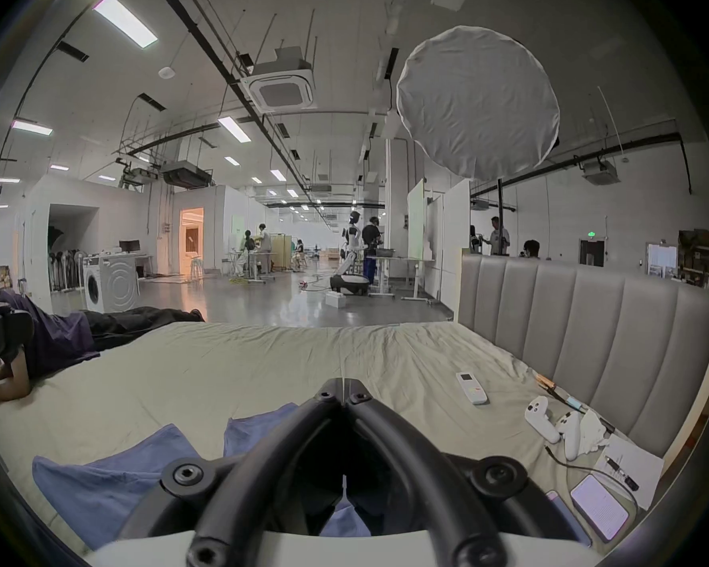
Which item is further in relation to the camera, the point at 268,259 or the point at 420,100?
the point at 268,259

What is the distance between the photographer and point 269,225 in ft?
23.25

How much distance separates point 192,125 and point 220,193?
2.44m

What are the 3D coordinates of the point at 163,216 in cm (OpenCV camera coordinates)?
(-618.9, -220.5, 544.4)

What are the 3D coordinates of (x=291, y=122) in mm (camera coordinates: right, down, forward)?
(-1869, -4929, 5621)

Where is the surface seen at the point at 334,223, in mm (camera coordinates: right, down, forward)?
(-636, -1973, 7205)

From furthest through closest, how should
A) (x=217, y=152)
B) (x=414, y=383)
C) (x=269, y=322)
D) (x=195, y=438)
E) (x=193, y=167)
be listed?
(x=217, y=152) > (x=193, y=167) > (x=269, y=322) > (x=414, y=383) > (x=195, y=438)

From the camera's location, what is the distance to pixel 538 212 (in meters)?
5.79

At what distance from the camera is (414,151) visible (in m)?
5.70

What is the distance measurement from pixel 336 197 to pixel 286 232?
2115 mm

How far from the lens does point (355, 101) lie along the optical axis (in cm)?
469.6

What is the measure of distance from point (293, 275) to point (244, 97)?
15.629ft

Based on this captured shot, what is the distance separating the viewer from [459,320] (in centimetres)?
105.7

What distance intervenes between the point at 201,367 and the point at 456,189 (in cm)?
324.0

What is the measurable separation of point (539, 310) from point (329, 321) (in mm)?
2311

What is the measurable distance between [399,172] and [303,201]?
11.265 ft

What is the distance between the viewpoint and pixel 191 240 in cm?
620.8

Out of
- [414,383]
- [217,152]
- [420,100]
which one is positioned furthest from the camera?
[217,152]

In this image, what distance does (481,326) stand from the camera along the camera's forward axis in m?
0.87

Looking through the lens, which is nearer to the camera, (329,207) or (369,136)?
(369,136)

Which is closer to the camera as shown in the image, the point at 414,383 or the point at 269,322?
the point at 414,383

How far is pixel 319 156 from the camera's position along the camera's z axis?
7094 millimetres

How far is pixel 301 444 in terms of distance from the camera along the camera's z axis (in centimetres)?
6.1
